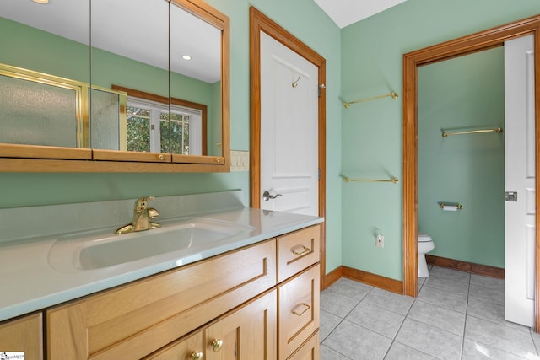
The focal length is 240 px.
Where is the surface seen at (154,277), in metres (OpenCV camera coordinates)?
(-0.26, 0.22, 0.54)

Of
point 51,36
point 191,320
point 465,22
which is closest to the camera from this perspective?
point 191,320

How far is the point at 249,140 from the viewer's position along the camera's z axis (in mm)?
1482

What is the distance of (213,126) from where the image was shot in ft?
3.98

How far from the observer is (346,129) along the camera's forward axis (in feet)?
7.93

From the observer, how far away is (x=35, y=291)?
0.42 m

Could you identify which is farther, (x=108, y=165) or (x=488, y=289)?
(x=488, y=289)

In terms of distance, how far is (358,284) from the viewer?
230cm

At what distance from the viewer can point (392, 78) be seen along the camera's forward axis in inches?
83.9

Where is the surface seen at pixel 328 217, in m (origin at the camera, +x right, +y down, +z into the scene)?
(0.54, 0.34, 2.25)

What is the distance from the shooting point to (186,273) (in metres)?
0.60

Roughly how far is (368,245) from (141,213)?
205cm

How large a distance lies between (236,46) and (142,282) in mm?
1320

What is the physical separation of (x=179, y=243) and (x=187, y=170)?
315mm

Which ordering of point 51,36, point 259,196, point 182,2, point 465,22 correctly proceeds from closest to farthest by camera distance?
point 51,36, point 182,2, point 259,196, point 465,22

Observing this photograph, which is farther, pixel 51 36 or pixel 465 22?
pixel 465 22

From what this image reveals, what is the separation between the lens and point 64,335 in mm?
429

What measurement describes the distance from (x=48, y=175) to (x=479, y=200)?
3.36 metres

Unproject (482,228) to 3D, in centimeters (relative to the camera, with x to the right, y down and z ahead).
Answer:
(218, 49, 250)

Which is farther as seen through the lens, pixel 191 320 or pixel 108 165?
pixel 108 165

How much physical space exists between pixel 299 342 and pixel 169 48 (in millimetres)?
1359

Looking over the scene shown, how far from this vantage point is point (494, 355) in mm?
1371

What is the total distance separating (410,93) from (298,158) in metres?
1.10
